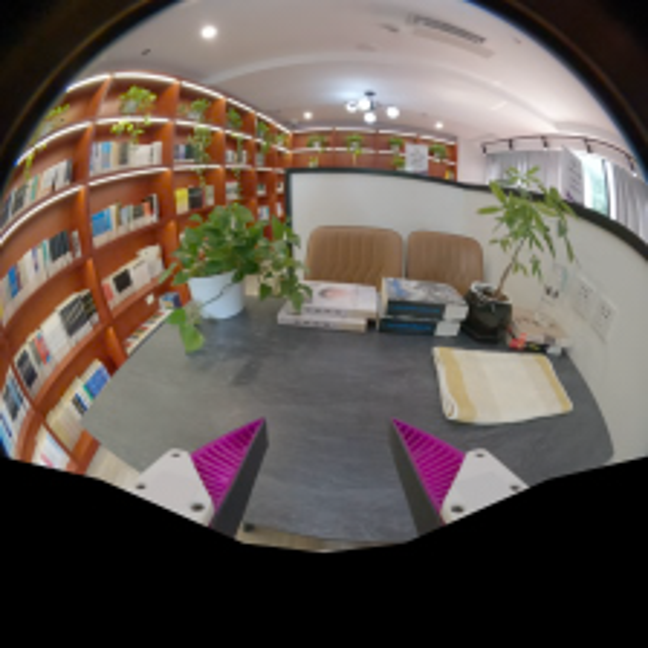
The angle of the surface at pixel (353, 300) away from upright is 88 deg.
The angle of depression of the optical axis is 32 deg.
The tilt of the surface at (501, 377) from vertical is 90 deg.
